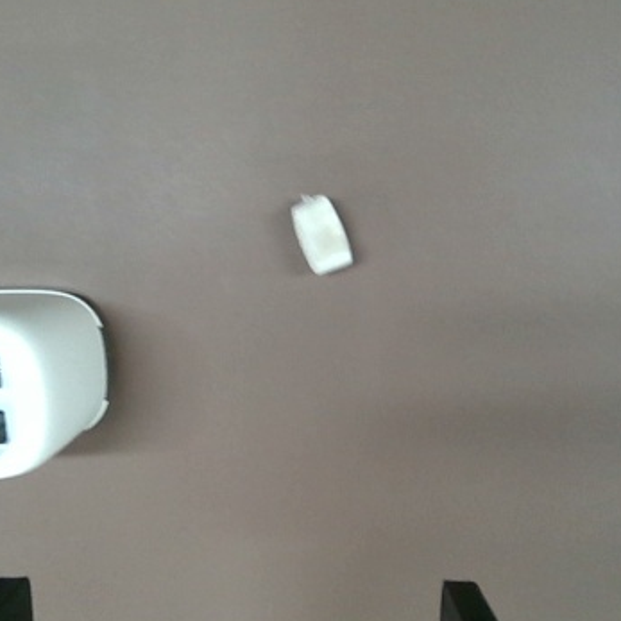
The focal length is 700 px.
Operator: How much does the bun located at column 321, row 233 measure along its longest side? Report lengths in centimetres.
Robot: About 6.9 centimetres, I think.
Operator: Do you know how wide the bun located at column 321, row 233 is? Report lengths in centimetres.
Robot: That'd be about 4.4 centimetres.
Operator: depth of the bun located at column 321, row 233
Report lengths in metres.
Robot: I'd say 0.607 metres.
